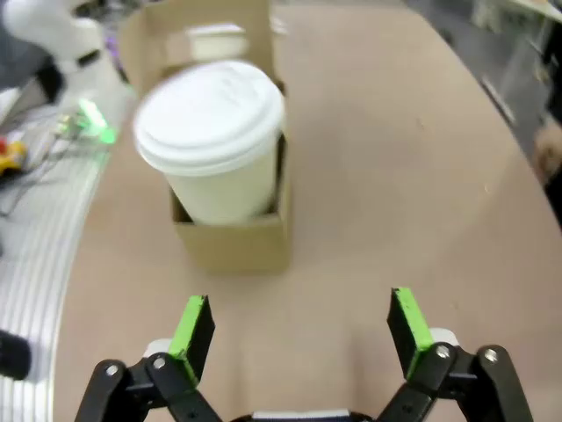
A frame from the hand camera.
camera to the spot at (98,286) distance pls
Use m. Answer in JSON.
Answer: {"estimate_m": 0.295}
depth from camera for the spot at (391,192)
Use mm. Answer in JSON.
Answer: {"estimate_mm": 340}
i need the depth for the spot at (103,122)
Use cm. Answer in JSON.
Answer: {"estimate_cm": 60.8}
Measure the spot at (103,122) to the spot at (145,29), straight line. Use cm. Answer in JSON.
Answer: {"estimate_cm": 53.0}
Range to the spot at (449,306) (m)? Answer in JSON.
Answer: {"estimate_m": 0.267}
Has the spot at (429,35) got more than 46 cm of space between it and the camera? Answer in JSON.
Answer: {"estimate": true}
